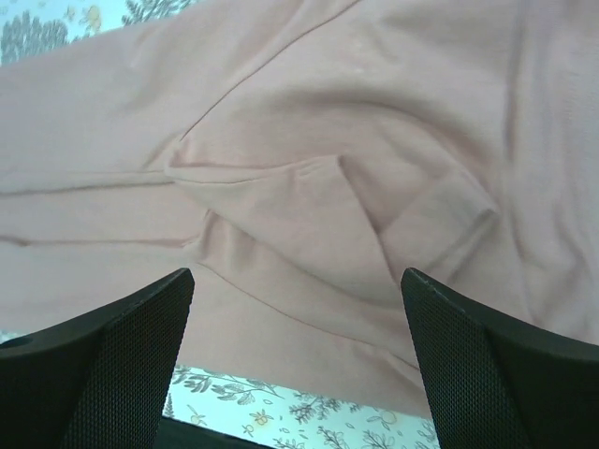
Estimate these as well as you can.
distance from fingertips to the pink cloth at column 294, row 150, in millimeters? Roughly is fine. Leave out the unit.
=> 102
